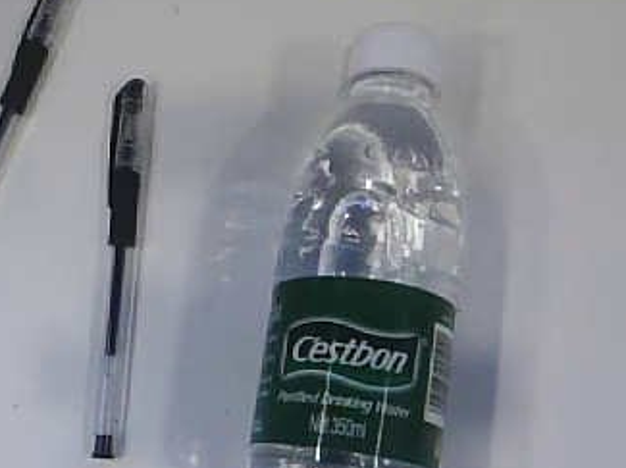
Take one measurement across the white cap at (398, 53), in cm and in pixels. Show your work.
Real span ≈ 3.0 cm
Edges: (350, 50), (440, 56)
Apparent span = √((440 − 350)² + (56 − 50)²) = 90 px
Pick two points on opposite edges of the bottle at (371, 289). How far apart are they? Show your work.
Real span ≈ 5.6 cm
Edges: (277, 281), (457, 298)
Apparent span = √((457 − 277)² + (298 − 281)²) = 181 px
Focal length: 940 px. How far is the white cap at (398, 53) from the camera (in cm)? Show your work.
Depth = focal length × real span / apparent span = 940 × 3.0 / 90 = 31.3 cm
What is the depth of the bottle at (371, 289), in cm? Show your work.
Depth = focal length × real span / apparent span = 940 × 5.6 / 181 = 29.1 cm
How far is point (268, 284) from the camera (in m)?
0.353
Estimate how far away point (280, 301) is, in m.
0.302
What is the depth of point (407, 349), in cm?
28.2
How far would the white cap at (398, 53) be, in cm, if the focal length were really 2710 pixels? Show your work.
Depth = focal length × real span / apparent span = 2710 × 3.0 / 90 = 90.3 cm
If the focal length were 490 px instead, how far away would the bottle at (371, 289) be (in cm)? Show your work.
Depth = focal length × real span / apparent span = 490 × 5.6 / 181 = 15.2 cm
